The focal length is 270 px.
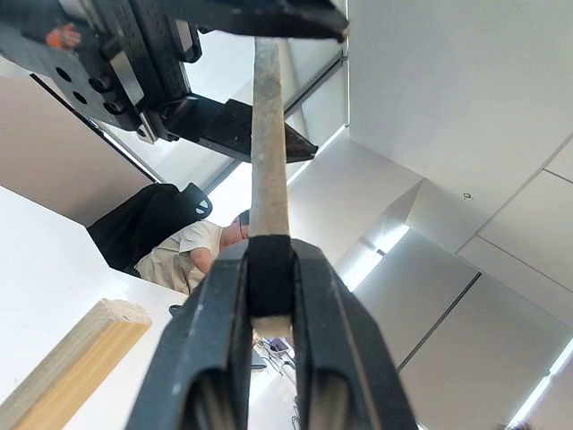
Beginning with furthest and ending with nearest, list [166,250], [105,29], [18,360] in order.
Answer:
[166,250], [18,360], [105,29]

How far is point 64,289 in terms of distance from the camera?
1.740 feet

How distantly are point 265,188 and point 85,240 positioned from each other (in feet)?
2.812

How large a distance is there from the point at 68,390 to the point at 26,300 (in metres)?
0.422

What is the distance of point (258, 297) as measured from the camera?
0.077 m

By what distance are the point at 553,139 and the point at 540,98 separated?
0.826ft

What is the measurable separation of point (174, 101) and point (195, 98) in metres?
0.012

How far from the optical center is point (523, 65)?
4.647 ft

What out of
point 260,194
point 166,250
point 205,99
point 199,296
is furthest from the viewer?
point 166,250

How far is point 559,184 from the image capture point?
1.626 metres

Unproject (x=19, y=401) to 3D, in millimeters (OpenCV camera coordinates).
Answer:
(-129, 84, 130)

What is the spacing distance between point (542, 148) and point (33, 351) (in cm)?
233.6

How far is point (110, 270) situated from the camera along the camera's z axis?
0.738m

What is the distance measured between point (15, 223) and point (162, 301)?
41.3 cm

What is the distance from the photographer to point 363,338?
5.8cm

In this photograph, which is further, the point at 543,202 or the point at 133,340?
the point at 543,202

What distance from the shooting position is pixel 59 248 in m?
0.627

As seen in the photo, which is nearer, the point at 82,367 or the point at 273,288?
the point at 273,288

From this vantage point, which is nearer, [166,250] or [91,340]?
[91,340]

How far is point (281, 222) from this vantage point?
0.290 ft

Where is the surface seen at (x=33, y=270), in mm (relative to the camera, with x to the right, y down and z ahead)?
(-454, 73, 499)

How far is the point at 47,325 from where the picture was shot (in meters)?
0.428

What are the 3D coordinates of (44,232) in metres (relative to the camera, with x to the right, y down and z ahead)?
(-0.547, 0.004, 0.630)
